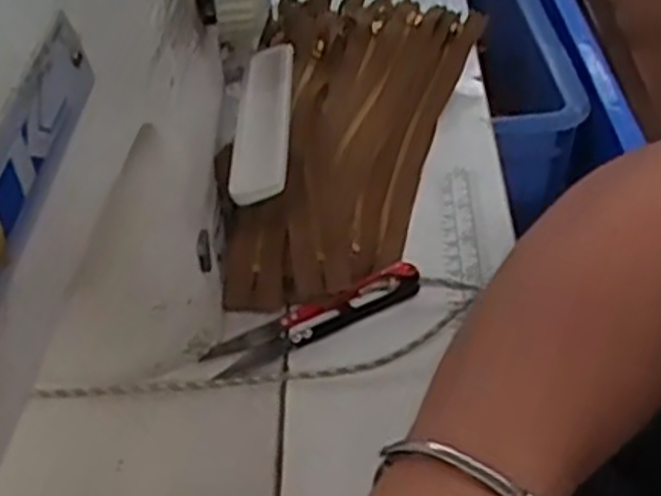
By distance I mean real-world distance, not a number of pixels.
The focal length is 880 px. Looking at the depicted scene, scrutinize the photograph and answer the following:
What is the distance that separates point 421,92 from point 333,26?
0.221ft

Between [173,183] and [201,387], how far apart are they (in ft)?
0.327

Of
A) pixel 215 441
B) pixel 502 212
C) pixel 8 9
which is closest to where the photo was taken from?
pixel 8 9

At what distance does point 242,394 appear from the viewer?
0.377m

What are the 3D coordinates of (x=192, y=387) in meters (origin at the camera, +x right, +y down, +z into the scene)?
(-0.060, 0.060, 0.379)

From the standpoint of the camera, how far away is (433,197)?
46.0 centimetres

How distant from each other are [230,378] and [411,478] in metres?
0.135

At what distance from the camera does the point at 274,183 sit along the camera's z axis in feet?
1.201

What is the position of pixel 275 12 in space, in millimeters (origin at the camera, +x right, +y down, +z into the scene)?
(-35, -149, 560)

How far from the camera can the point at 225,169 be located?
0.395m

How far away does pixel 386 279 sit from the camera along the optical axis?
16.12 inches

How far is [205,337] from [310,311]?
0.050 m

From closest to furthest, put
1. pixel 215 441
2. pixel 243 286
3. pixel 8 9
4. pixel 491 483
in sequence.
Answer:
pixel 8 9
pixel 491 483
pixel 215 441
pixel 243 286

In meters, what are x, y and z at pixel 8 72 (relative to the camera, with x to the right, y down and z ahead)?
(-0.073, -0.040, 0.200)

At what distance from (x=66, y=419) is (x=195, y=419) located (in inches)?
2.18

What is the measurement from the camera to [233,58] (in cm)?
44.9

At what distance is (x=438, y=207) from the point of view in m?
0.453

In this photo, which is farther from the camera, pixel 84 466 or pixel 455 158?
pixel 455 158

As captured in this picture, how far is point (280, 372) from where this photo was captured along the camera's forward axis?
38.3cm

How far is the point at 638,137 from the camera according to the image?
0.592 meters

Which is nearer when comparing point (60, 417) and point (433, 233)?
point (60, 417)

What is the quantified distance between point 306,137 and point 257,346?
0.115 metres
